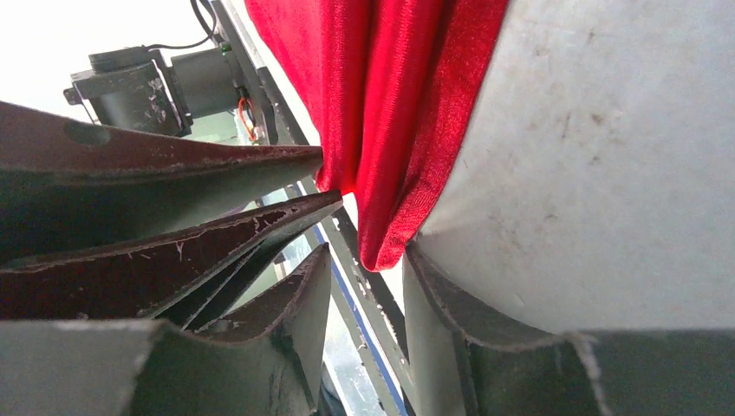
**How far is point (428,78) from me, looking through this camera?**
9.3 centimeters

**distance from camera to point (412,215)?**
12.4 centimeters

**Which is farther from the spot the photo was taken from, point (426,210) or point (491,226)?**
Point (426,210)

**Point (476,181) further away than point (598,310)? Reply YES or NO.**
YES

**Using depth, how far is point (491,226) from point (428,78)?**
4.1 centimeters

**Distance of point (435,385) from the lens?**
7.6 centimeters

